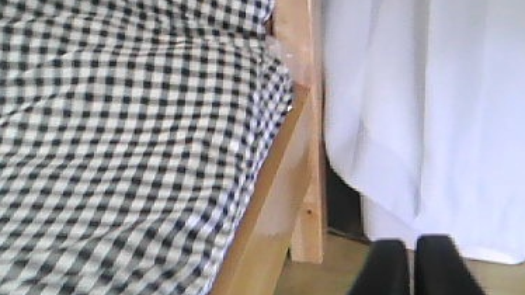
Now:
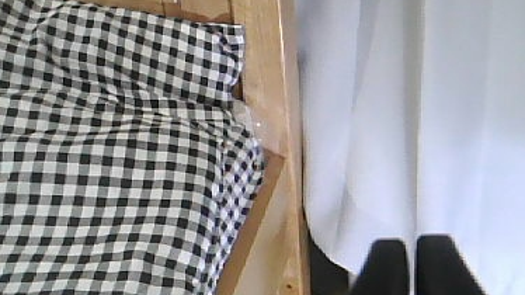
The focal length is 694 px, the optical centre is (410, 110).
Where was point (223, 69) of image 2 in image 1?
[258, 5]
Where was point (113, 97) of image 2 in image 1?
[165, 25]
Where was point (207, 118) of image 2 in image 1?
[244, 45]
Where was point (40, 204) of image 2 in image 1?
[114, 102]
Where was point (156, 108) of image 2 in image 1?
[202, 35]
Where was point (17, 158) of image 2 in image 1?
[93, 65]
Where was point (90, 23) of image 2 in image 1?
out of view
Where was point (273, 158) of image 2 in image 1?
[299, 87]
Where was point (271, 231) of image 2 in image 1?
[298, 149]
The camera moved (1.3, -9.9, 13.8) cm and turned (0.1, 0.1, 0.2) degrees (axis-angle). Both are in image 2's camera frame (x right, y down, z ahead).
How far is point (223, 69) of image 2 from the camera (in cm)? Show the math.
Same point in image 1: (258, 5)
Lens distortion: small
Corrected for the turn = (258, 5) rotated by (-0.1, -0.1, -0.2) degrees = (256, 7)
Parallax in y = 7 - 69 = -62 px
Pixels from centre = 7 - 110 = -103 px
Depth = (focal length * move down - pixels from centre * move ahead) / parallax = (694 * (-9.9) - (-103) * 13.8) / (-62) = (-6870.6 - (-1421.4)) / (-62) = -5449.2 / (-62) = 87.9 cm
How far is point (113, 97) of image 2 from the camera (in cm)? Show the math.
Same point in image 1: (165, 25)
Lens distortion: small
Corrected for the turn = (165, 25) rotated by (-0.1, -0.1, -0.2) degrees = (163, 27)
Parallax in y = 27 - 97 = -70 px
Pixels from centre = 27 - 110 = -83 px
Depth = (focal length * move down - pixels from centre * move ahead) / parallax = (694 * (-9.9) - (-83) * 13.8) / (-70) = (-6870.6 - (-1145.4)) / (-70) = -5725.2 / (-70) = 81.8 cm
